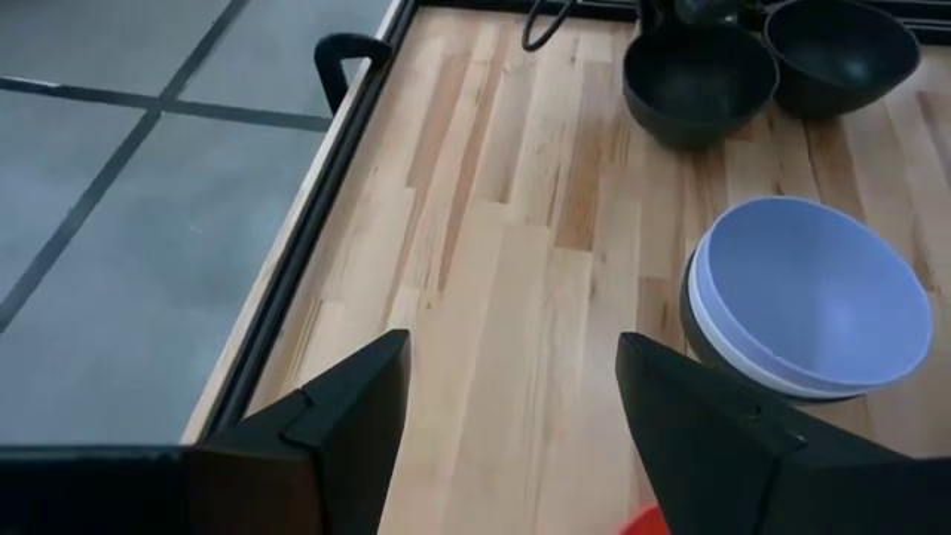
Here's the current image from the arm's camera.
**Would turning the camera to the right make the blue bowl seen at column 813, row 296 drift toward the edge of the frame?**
no

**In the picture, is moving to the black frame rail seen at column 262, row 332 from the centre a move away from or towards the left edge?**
towards

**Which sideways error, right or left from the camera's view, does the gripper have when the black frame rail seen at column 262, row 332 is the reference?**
right

